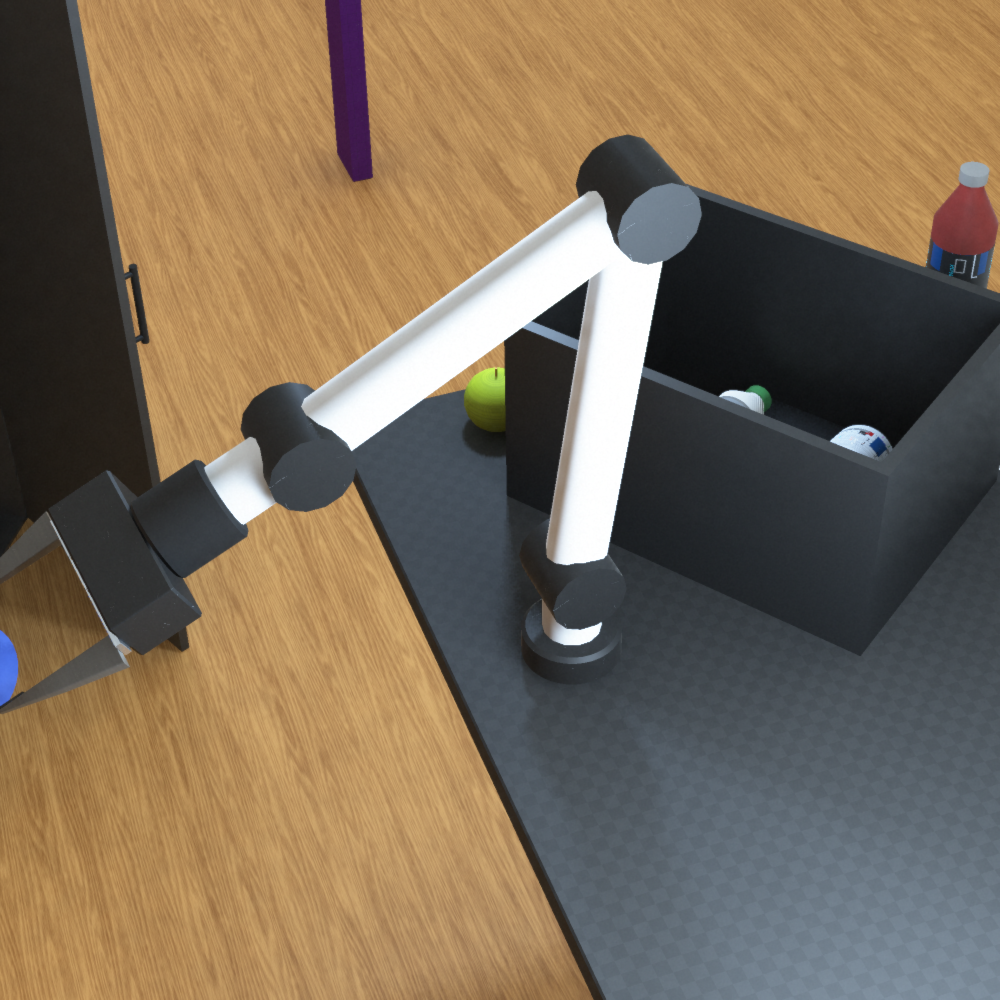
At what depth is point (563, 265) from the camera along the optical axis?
1472 mm

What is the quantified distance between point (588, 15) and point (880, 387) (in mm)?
2591

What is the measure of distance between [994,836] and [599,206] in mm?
631

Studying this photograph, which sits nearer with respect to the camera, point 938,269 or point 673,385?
point 673,385

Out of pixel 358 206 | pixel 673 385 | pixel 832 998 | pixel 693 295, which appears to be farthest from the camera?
pixel 358 206

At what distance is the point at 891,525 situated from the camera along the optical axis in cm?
170.2

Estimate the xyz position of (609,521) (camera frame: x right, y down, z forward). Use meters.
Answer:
(0.095, 0.019, 1.669)

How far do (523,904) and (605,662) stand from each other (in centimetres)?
86.1

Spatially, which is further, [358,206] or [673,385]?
[358,206]

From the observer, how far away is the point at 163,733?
9.035ft

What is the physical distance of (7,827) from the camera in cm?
263.0

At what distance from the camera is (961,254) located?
204.7 cm

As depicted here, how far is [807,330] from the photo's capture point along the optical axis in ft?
6.506

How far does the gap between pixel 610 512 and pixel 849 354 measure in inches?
17.04

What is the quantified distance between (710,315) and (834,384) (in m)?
0.153

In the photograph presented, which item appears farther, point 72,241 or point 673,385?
point 72,241

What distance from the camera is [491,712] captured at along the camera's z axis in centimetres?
173.7

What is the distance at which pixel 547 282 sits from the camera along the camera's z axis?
1.475 metres

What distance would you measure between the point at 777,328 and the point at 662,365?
15.7cm

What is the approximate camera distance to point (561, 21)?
14.234 feet

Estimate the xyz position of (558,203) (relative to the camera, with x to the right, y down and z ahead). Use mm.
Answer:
(115, -582, 3777)

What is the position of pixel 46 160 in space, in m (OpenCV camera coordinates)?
(-0.568, -0.425, 2.411)

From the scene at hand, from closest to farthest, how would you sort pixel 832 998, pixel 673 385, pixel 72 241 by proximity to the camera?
pixel 832 998 < pixel 673 385 < pixel 72 241
